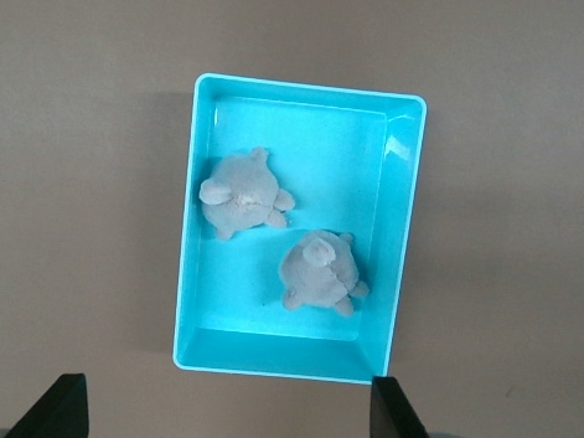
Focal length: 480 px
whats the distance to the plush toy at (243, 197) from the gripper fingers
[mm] 383 mm
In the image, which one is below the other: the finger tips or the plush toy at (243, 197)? the finger tips
